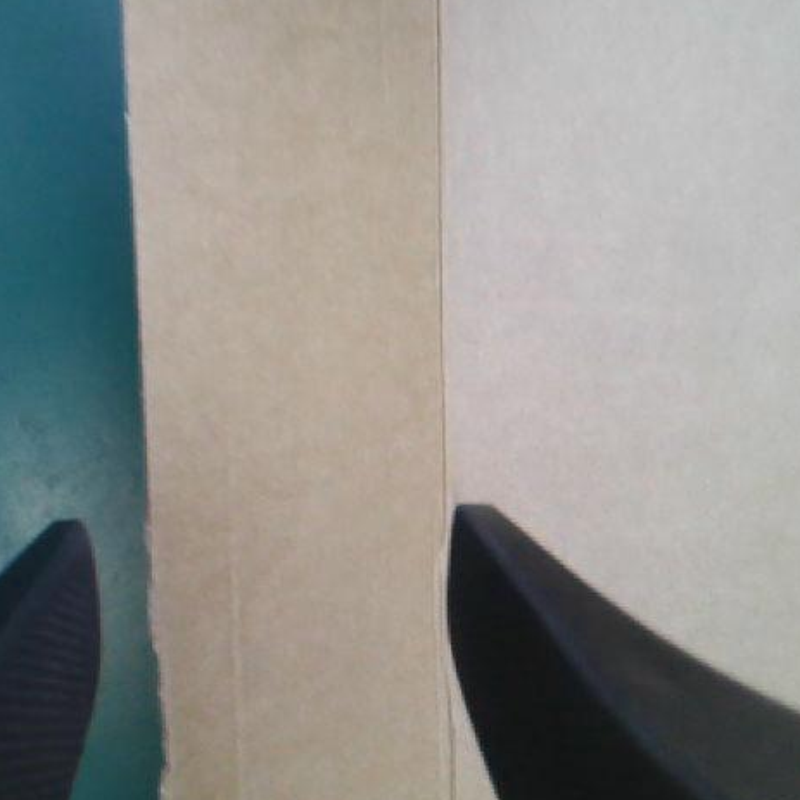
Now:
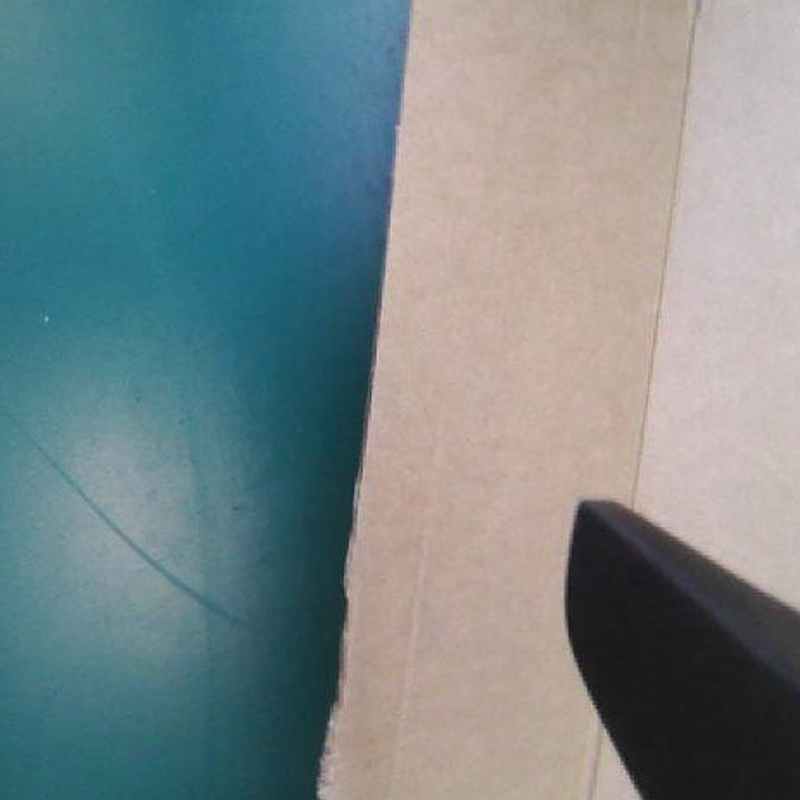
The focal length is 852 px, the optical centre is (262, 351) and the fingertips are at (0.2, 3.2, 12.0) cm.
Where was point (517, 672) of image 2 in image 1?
[354, 684]
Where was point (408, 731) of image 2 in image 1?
[249, 775]
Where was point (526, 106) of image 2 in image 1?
[271, 80]
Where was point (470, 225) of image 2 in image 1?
[228, 219]
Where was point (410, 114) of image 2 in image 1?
[139, 100]
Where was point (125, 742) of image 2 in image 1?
out of view
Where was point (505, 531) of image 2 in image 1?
[318, 541]
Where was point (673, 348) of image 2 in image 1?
[459, 322]
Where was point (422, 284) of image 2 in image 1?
[184, 291]
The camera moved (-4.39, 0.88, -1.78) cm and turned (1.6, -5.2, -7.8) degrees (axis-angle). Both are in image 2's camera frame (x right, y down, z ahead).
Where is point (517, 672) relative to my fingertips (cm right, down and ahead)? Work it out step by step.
In image 1: (354, 684)
Lens distortion: small
Without the rotation = (354, 684) rotated by (-1.6, 5.2, 7.8) degrees = (385, 731)
Disparity in x = 385 - 517 = -132 px
Pixels from centre = 385 - 262 = 123 px
Depth = (focal length × move right - pixels from centre × move ahead) / disparity = (852 × (-4.39) - 123 × (-1.78)) / (-132) = (-3740.28 - (-218.94)) / (-132) = -3521.34 / (-132) = 26.7 cm
Right of the camera = (x - centre x) × depth / focal length = (517 - 262) × 26.7 / 852 = 8.0 cm
Down from the camera = (y - centre y) × depth / focal length = (672 - 351) × 26.7 / 852 = 10.1 cm
Offset = (right, down, depth) - fingertips = (8.0, 10.1, 26.7) - (0.2, 3.2, 12.0) = (7.8, 6.9, 14.7) cm
If I closed now, would that point be between the fingertips? no
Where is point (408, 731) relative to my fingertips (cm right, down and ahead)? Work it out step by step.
In image 1: (249, 775)
Lens distortion: small
Without the rotation = (249, 775) rotated by (-1.6, 5.2, 7.8) degrees = (267, 804)
Disparity in x = 267 - 408 = -141 px
Pixels from centre = 267 - 262 = 5 px
Depth = (focal length × move right - pixels from centre × move ahead) / disparity = (852 × (-4.39) - 5 × (-1.78)) / (-141) = (-3740.28 - (-8.9)) / (-141) = -3731.38 / (-141) = 26.5 cm
Right of the camera = (x - centre x) × depth / focal length = (408 - 262) × 26.5 / 852 = 4.5 cm
Down from the camera = (y - centre y) × depth / focal length = (731 - 351) × 26.5 / 852 = 11.8 cm
Offset = (right, down, depth) - fingertips = (4.5, 11.8, 26.5) - (0.2, 3.2, 12.0) = (4.3, 8.6, 14.5) cm
If I closed now, would that point be between the fingertips? no
